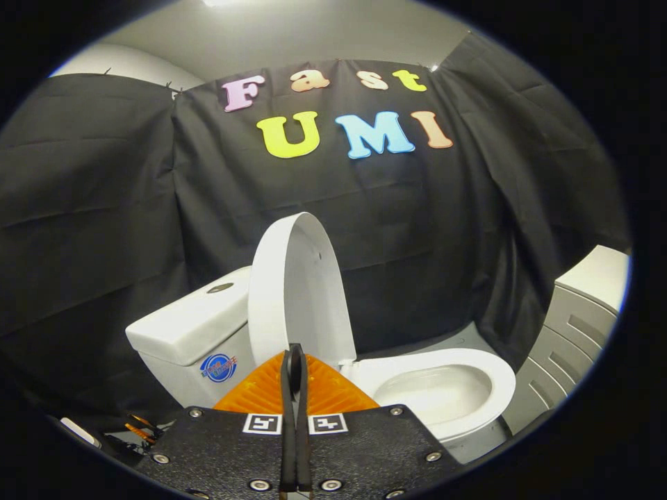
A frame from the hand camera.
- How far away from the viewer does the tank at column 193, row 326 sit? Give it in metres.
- 0.187 m.
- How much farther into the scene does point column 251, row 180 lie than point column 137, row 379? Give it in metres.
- Depth difference is 0.507 m.
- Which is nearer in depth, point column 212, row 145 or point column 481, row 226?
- Point column 212, row 145 is nearer the lens.
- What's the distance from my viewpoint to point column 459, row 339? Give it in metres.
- 1.079 m from the camera.
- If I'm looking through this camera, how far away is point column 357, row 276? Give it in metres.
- Approximately 1.090 m.
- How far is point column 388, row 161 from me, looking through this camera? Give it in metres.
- The depth is 1.091 m.
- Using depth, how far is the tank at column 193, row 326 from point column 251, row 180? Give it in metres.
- They're about 0.998 m apart.
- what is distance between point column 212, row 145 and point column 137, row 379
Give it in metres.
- Somewhere around 1.365 m.
